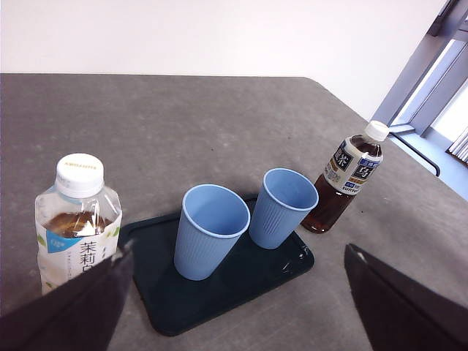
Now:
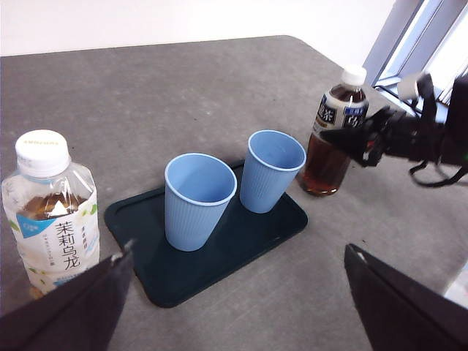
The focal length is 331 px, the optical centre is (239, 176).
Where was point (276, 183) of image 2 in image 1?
[286, 221]
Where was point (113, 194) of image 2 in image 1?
[128, 215]
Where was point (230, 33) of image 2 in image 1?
[252, 71]
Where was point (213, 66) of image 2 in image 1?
[233, 100]
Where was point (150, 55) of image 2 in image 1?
[175, 84]
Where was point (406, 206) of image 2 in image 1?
[413, 257]
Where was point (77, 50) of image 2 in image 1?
[108, 73]
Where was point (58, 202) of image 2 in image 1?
[88, 222]
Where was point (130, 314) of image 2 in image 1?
[132, 339]
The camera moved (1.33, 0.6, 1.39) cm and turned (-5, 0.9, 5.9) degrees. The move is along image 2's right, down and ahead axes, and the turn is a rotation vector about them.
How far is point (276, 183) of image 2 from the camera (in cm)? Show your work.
Same point in image 1: (286, 221)
Lens distortion: small
Without the rotation = (286, 221) rotated by (5, -0.9, -5.9) degrees = (283, 187)
Disparity in x = 283 - 276 = 7 px, too small to triangulate
Depth by eye ~ 45.3 cm
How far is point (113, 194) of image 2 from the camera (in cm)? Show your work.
Same point in image 1: (128, 215)
Lens distortion: small
Without the rotation = (128, 215) rotated by (5, -0.9, -5.9) degrees = (126, 198)
Disparity in x = 126 - 113 = 13 px
Pixels from centre = 126 - 239 = -113 px
Depth = (focal length * move right - pixels from centre * move ahead) / disparity = (331 * 1.33 - (-113) * 1.39) / 13 = (440.23 - (-157.07)) / 13 = 597.3 / 13 = 45.9 cm
